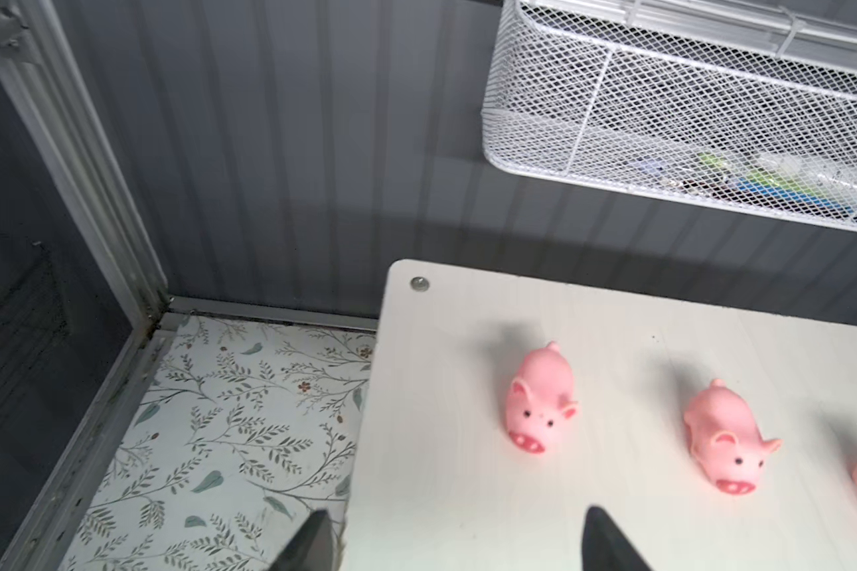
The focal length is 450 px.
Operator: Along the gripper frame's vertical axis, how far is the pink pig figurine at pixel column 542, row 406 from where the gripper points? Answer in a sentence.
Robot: The gripper's vertical error to the pink pig figurine at pixel column 542, row 406, expressed in its own frame, is 5.4 centimetres down.
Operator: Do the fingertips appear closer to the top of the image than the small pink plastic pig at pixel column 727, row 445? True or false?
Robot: False.
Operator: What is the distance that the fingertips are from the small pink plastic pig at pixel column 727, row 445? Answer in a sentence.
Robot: The Euclidean distance from the gripper fingertips to the small pink plastic pig at pixel column 727, row 445 is 17.6 centimetres.
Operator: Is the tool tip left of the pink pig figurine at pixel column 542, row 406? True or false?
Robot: True
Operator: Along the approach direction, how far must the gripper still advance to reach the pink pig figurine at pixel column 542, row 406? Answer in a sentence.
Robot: The forward offset of the pink pig figurine at pixel column 542, row 406 from the gripper's fingertips along the approach axis is 9.7 centimetres.
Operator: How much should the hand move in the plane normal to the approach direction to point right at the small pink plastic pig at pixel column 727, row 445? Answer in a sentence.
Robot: To center the small pink plastic pig at pixel column 727, row 445 on the tool axis, the gripper moves 13.0 centimetres right and 7.3 centimetres down.
